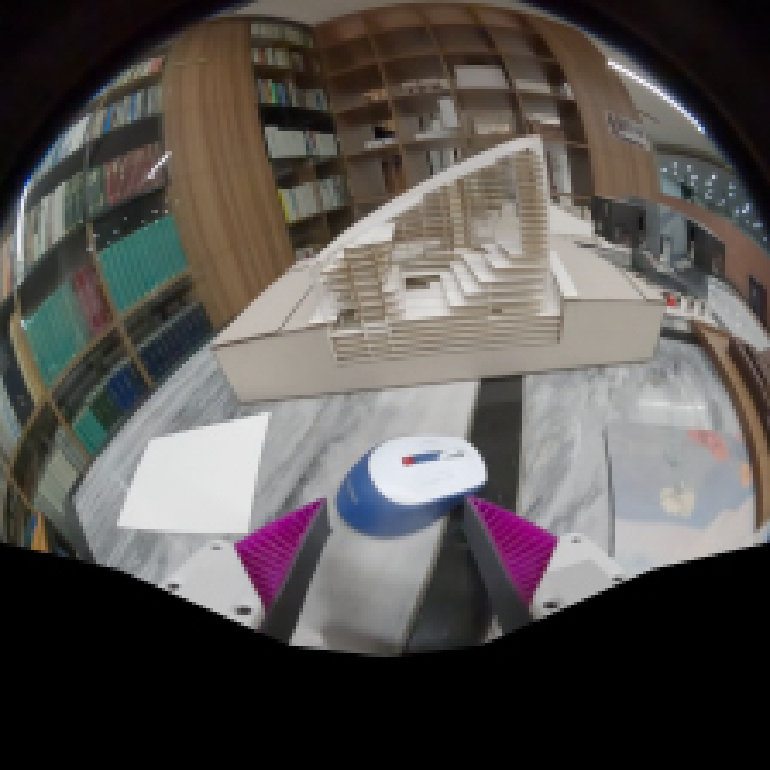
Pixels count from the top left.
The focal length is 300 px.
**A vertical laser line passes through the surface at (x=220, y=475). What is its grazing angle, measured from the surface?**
90 degrees

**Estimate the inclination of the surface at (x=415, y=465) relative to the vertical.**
85 degrees

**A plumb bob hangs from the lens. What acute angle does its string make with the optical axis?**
54 degrees

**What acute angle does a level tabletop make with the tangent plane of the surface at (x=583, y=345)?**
90 degrees

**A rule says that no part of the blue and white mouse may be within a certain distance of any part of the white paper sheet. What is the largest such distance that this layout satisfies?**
9 centimetres

